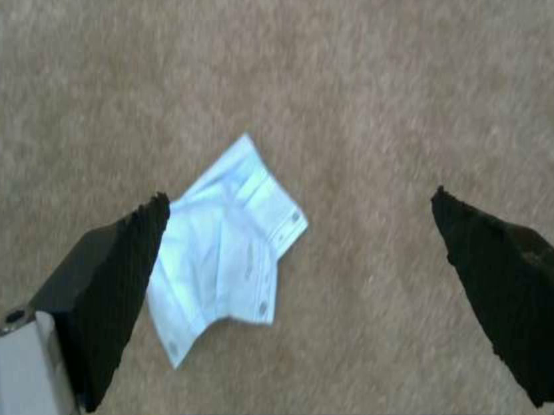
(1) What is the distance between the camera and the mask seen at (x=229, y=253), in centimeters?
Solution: 23.1 cm
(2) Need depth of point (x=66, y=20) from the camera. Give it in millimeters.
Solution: 309 mm
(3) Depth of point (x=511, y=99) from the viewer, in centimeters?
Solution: 28.3 cm
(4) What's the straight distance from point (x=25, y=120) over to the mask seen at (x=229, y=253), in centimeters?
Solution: 21.0 cm
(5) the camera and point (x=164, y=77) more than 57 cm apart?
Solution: no
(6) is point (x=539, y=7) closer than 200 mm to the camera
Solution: no
